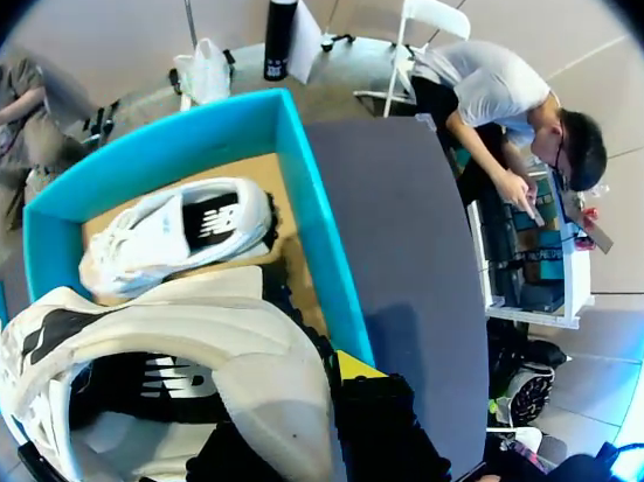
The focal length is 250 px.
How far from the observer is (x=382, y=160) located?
39.3 centimetres

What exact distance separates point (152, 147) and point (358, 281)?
32.6cm

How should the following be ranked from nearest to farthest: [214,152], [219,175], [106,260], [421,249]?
[106,260] < [214,152] < [219,175] < [421,249]

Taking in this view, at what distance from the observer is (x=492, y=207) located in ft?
3.612

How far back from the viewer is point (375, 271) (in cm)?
36.5

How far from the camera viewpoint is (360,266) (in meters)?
0.361

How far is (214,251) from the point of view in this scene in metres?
0.227

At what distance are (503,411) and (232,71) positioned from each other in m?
2.489

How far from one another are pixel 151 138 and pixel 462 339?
565mm

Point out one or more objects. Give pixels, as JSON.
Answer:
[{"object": "box", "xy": [320, 244]}]

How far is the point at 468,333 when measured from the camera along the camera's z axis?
391 millimetres

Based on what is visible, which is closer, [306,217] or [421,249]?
[306,217]

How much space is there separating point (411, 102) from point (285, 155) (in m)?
0.996

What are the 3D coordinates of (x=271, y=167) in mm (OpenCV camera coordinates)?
(-72, -107, 341)

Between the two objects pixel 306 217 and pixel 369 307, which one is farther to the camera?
pixel 369 307

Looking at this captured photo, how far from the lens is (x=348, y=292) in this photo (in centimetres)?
20.5

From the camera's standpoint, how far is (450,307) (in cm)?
38.6

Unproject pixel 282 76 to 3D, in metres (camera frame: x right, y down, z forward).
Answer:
(-0.225, -0.967, 1.191)
